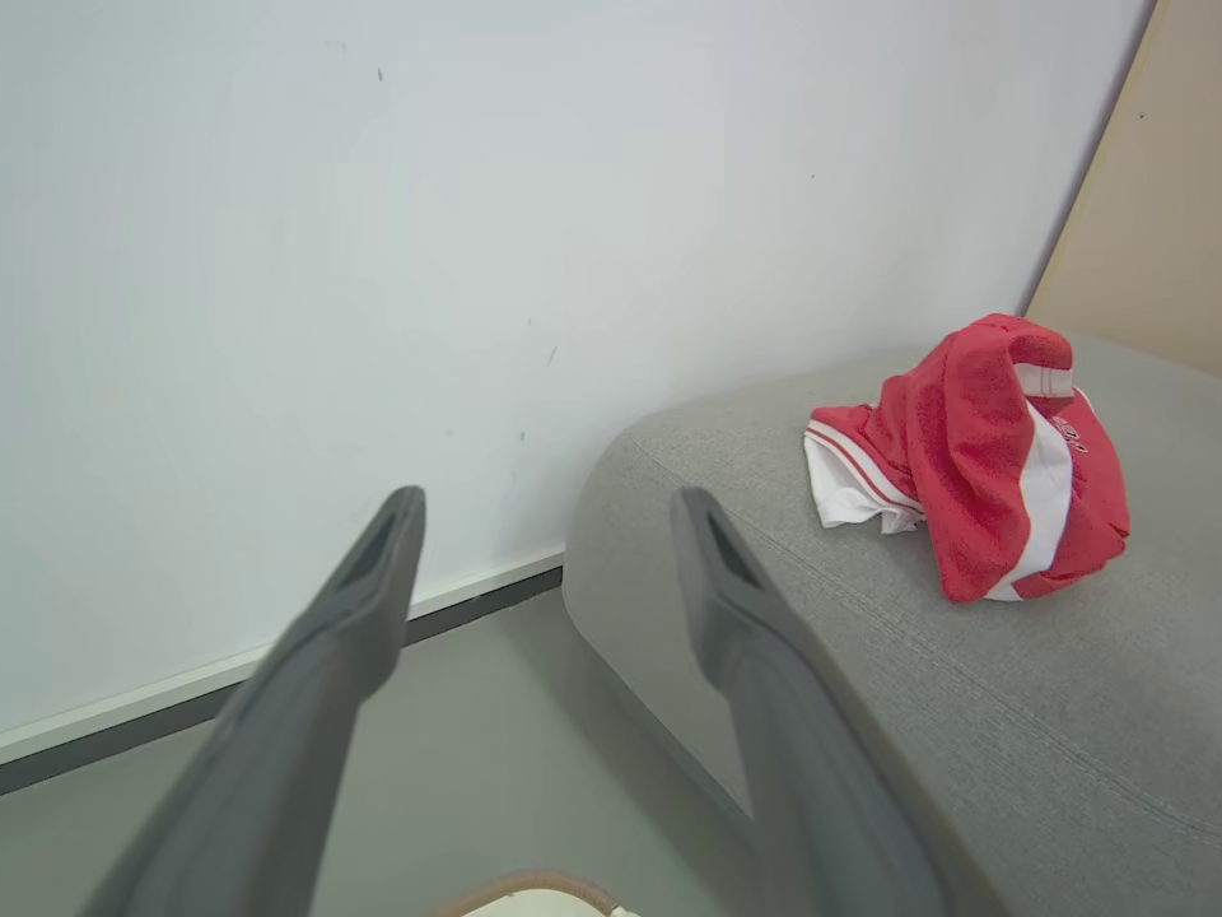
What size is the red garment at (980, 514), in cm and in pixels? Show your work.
True size ≈ 18.0 cm
Edges: (918, 367), (1017, 599)
Size in the image = √((1017 - 918)² + (599 - 367)²) = 252 px
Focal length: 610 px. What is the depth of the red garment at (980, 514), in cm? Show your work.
Depth = focal length · true size / size in the image = 610 · 18.0 / 252 = 43.6 cm
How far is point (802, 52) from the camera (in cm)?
65.5
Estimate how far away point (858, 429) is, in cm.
49.6
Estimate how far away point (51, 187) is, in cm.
37.9
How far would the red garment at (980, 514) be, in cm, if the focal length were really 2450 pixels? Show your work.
Depth = focal length · true size / size in the image = 2450 · 18.0 / 252 = 175.0 cm
